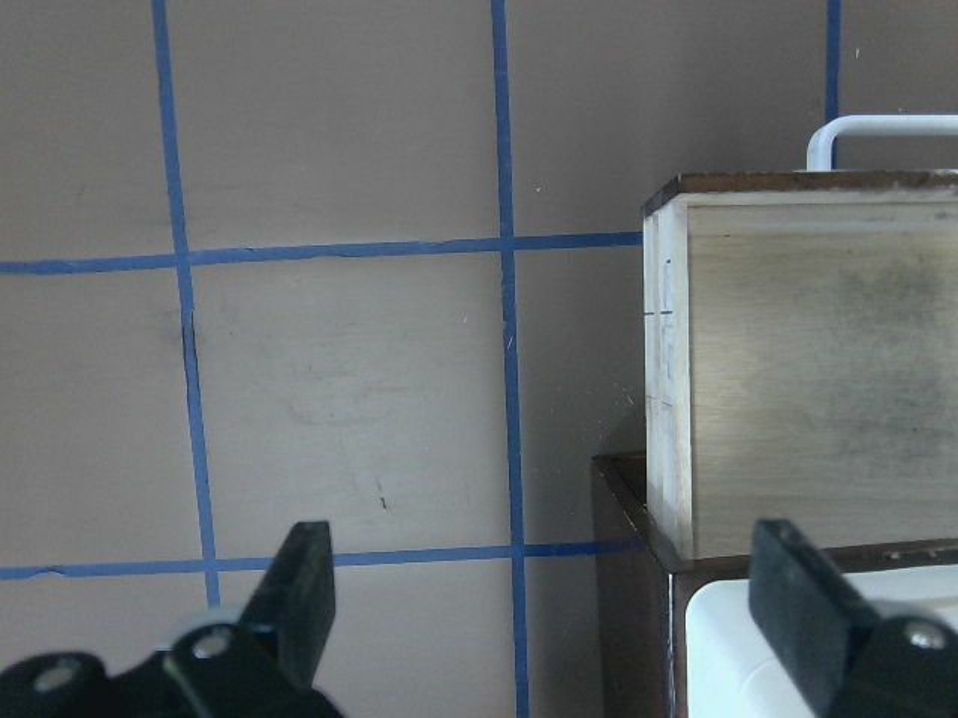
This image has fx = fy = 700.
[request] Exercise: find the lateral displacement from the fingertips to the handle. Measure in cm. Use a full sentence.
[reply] Laterally, the handle lies away from the gripper tips by 18.5 cm to the right.
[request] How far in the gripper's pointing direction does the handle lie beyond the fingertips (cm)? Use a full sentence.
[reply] In the gripper's forward direction, the gap from the tips to the handle measures 23.9 cm.
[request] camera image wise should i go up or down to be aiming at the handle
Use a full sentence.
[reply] In the camera picture, the jaws need to travel toward the handle by going up.
